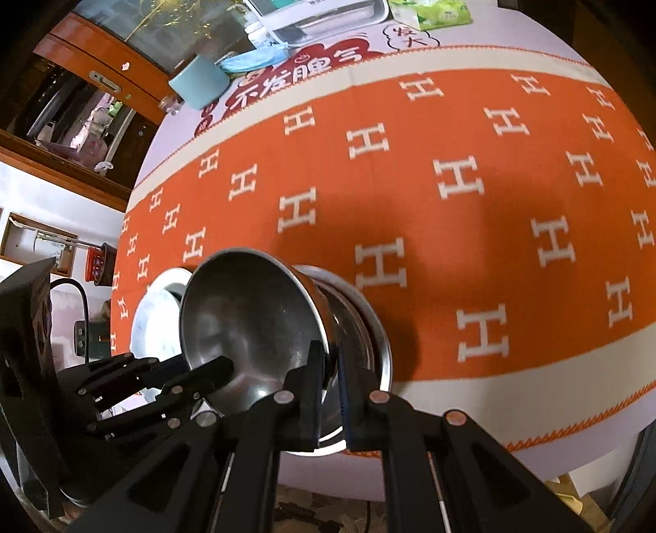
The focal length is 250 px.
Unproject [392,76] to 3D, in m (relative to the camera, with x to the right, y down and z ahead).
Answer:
(0.089, -0.286, 0.254)

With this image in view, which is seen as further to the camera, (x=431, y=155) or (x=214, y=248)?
(x=214, y=248)

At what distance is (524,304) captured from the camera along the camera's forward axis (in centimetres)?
16.3

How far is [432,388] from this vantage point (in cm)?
18.2

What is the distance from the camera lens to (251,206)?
292 mm

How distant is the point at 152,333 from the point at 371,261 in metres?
0.34

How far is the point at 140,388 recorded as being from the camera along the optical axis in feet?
0.42

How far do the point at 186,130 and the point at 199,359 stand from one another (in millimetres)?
563

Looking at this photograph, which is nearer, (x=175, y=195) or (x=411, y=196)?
(x=411, y=196)

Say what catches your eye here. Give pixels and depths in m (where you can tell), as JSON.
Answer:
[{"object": "metal dish", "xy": [372, 326], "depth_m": 0.162}, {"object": "bowl", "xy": [246, 319], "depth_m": 0.159}, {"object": "metal tray", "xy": [319, 21]}]

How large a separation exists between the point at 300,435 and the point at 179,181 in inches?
19.16

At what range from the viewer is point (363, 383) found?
0.290ft

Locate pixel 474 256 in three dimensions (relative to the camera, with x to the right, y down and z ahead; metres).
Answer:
(0.124, -0.021, 0.188)

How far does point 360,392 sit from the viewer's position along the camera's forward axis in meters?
0.08

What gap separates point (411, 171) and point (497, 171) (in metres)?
0.09

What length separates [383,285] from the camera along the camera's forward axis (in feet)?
0.70

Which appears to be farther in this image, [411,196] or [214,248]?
[214,248]

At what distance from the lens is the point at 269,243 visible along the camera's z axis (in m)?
0.27
